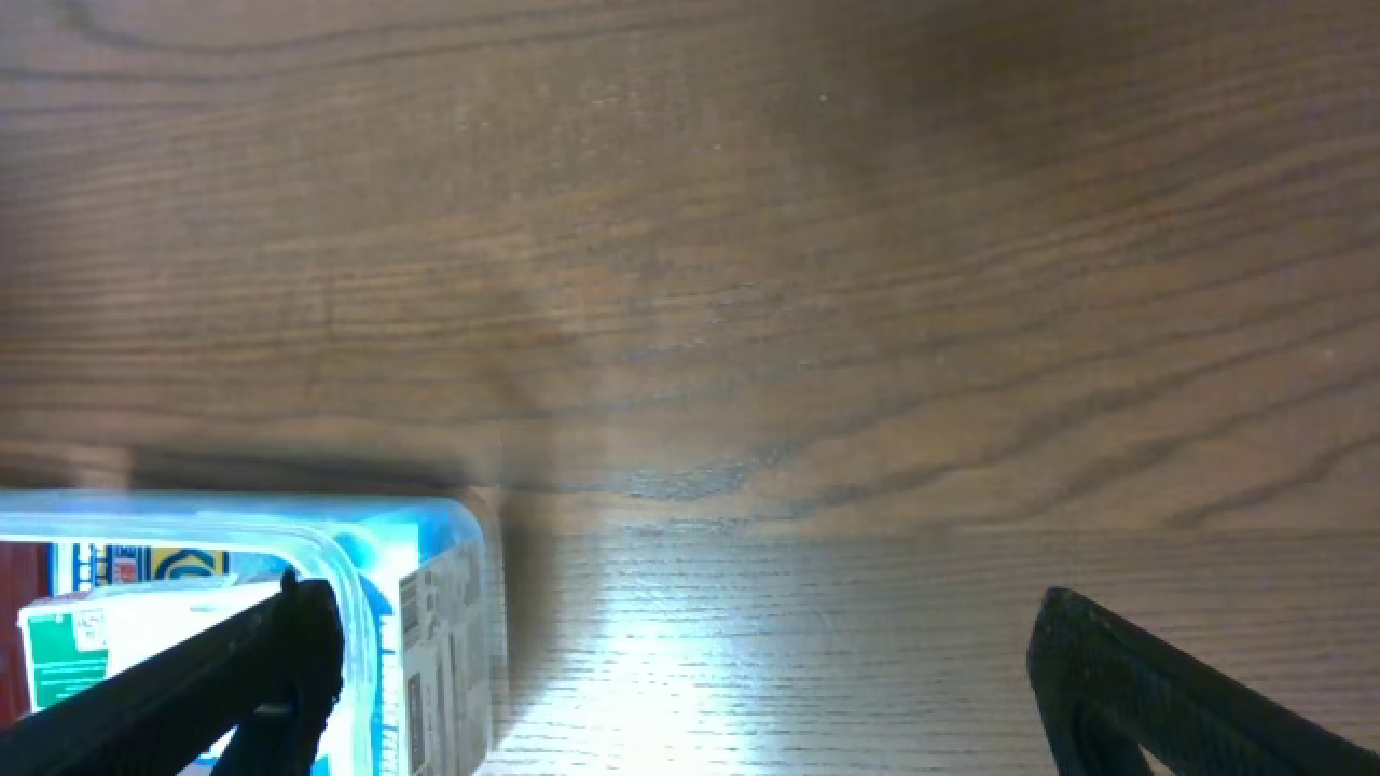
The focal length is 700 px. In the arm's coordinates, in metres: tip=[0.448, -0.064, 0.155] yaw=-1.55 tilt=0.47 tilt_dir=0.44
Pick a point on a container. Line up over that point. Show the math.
Container: at (356, 542)
Spot straight below the gripper: (776, 480)
Error right in the image ≈ -0.128 m
Error up in the image ≈ -0.016 m
Image right, in the arm's axes = (cos(yaw), sin(yaw)) = (cos(-1.55), sin(-1.55)) = (0.021, -1.000)
Image up, in the arm's axes = (-sin(yaw), cos(yaw)) = (1.000, 0.021)
Move = error right · image right + error up · image up = -0.128 · (0.021, -1.000) + (-0.016) · (1.000, 0.021) = (-0.019, 0.128) m
New position = tip + move = (0.448, -0.064) + (-0.019, 0.128) = (0.429, 0.064) m
Distance to move = √((-0.019)² + 0.128²) = 0.129 m
Lined up before moving (within 0.02 m)? 0.129 ≥ 0.02, so no
